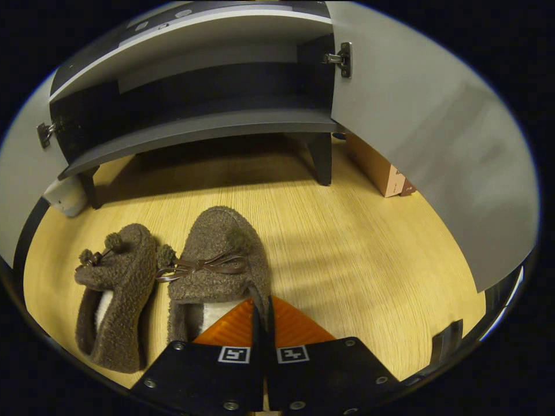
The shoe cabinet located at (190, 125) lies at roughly 215 millimeters from the camera.
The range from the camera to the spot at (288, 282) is 200 millimeters.
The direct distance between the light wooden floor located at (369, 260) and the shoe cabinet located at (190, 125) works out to 324 millimeters.
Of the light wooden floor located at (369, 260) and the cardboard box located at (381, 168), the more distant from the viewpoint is the cardboard box.
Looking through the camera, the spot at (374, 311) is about 167 millimeters away.
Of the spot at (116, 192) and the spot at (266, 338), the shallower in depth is the spot at (266, 338).
